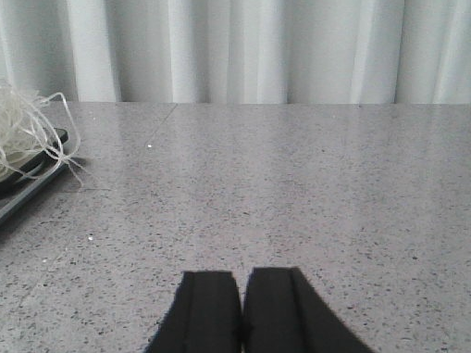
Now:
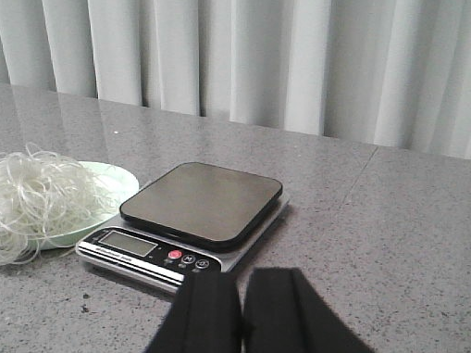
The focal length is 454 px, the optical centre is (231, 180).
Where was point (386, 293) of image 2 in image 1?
[189, 209]
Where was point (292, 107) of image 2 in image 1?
[83, 76]
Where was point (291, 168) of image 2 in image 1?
[84, 128]
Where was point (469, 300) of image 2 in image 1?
[268, 199]
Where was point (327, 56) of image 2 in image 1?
[107, 13]
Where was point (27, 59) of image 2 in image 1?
out of view
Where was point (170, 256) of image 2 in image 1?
out of view
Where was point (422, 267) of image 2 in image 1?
[223, 183]
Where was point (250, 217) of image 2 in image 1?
[24, 161]
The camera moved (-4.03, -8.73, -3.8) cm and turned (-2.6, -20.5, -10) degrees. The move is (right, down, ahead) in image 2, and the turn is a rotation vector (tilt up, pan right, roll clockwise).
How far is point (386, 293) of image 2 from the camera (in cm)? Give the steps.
Match in image 1: (189, 209)
Lens distortion: small
Corrected for the turn = (189, 209) rotated by (2.6, 20.5, 10) degrees = (351, 195)
Shift in y = 195 − 293 = -98 px
Pixels from centre = 195 − 180 = 15 px
Depth = (focal length × move down − pixels from centre × move ahead) ÷ shift = (454 × (-8.73) − 15 × (-3.8)) ÷ (-98) = (-3963.42 − (-57)) ÷ (-98) = -3906.42 ÷ (-98) = 39.9 cm
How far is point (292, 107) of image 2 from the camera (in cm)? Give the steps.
Match in image 1: (83, 76)
Lens distortion: small
Corrected for the turn = (83, 76) rotated by (2.6, 20.5, 10) degrees = (270, 49)
Shift in y = 49 − 107 = -58 px
Pixels from centre = 49 − 180 = -131 px
Depth = (focal length × move down − pixels from centre × move ahead) ÷ shift = (454 × (-8.73) − (-131) × (-3.8)) ÷ (-58) = (-3963.42 − 497.8) ÷ (-58) = -4461.22 ÷ (-58) = 76.9 cm
